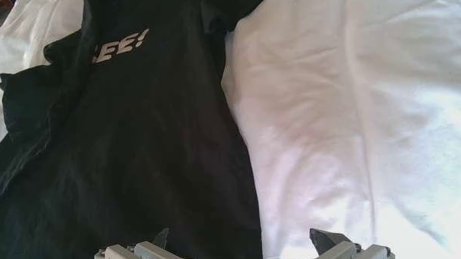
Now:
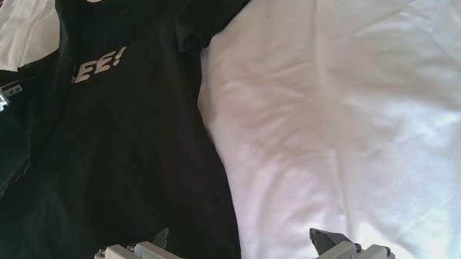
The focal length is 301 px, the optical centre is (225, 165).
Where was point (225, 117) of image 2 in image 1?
[250, 100]
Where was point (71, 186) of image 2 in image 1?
[91, 161]
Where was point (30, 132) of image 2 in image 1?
[52, 108]
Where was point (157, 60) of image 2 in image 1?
[181, 42]
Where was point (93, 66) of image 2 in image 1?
[115, 46]
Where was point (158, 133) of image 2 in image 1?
[180, 113]
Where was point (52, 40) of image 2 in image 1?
[75, 21]
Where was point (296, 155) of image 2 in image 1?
[321, 140]
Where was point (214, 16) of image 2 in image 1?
[241, 0]
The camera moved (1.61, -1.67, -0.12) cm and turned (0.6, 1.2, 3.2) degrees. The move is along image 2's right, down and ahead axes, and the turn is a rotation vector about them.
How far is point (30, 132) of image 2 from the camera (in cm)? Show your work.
In image 1: (52, 108)
Lens distortion: small
Corrected for the turn = (52, 108) rotated by (-0.6, -1.2, -3.2) degrees = (41, 121)
Shift in x = 41 - 30 = 11 px
Pixels from centre = 41 - 225 = -184 px
Depth = (focal length × move right - pixels from centre × move ahead) / shift = (301 × 1.61 - (-184) × (-0.12)) / 11 = (484.61 - 22.08) / 11 = 462.53 / 11 = 42.0 cm
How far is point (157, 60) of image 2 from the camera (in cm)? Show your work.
In image 1: (181, 42)
Lens distortion: small
Corrected for the turn = (181, 42) rotated by (-0.6, -1.2, -3.2) degrees = (168, 48)
Shift in y = 48 - 60 = -12 px
Pixels from centre = 48 - 165 = -117 px
Depth = (focal length × move down - pixels from centre × move ahead) / shift = (301 × (-1.67) - (-117) × (-0.12)) / (-12) = (-502.67 - 14.04) / (-12) = -516.71 / (-12) = 43.1 cm
